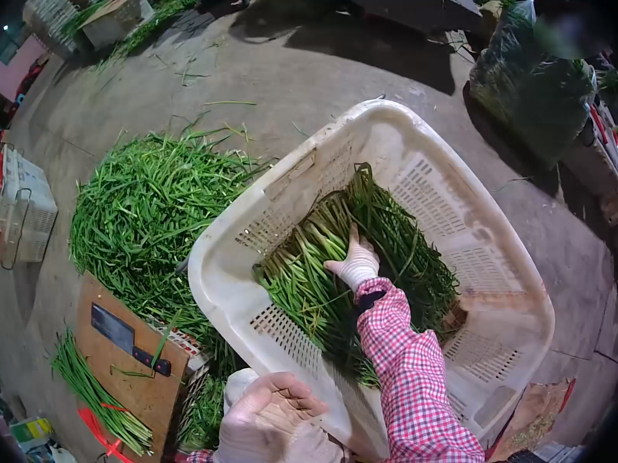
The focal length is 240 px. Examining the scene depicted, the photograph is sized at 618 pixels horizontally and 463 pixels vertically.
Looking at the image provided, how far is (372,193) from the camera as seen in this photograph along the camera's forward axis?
0.591 metres

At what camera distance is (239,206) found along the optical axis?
0.330 metres

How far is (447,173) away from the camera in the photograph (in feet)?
1.209

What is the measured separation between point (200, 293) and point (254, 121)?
65.5 centimetres

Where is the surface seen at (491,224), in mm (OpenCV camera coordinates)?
(335, -11, 341)

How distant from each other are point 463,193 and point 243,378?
18.35 inches

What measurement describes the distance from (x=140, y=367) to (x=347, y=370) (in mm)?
521

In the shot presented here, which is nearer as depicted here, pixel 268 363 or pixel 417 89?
pixel 268 363

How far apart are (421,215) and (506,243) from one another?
248 millimetres

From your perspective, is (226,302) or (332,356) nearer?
(226,302)

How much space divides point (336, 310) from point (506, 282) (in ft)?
1.413

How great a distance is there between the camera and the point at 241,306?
381 millimetres

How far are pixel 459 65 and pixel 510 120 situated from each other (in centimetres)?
43.4

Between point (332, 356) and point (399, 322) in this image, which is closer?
point (399, 322)

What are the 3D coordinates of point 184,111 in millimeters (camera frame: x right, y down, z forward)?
(-510, -500, 798)

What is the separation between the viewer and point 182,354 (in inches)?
14.11

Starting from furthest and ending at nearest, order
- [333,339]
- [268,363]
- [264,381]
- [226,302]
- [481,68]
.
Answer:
[481,68]
[333,339]
[226,302]
[268,363]
[264,381]

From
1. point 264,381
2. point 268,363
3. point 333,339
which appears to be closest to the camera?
point 264,381

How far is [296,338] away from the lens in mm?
511

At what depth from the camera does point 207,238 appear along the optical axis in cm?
32.2

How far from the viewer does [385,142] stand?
17.48 inches

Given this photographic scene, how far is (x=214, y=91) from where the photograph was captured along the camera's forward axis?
801mm

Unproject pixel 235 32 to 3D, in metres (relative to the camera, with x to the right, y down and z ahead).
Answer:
(-0.368, -1.045, 0.871)
